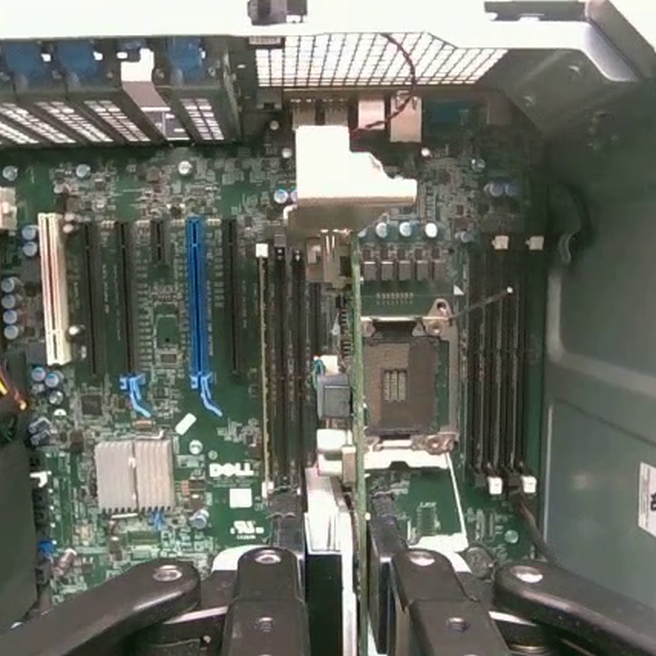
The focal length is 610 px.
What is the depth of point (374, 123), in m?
0.32
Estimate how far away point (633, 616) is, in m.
0.09
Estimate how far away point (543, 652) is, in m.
0.10
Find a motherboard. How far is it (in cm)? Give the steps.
Position in the image: (187, 337)
Opposite edges: (29, 374), (542, 327)
Size in pixels = √((542 − 29)² + (374 − 327)²) = 515 px
Real size ≈ 30.6 cm
Distance = focal length × real size / size in pixels = 610 × 30.6 / 515 = 36.2 cm
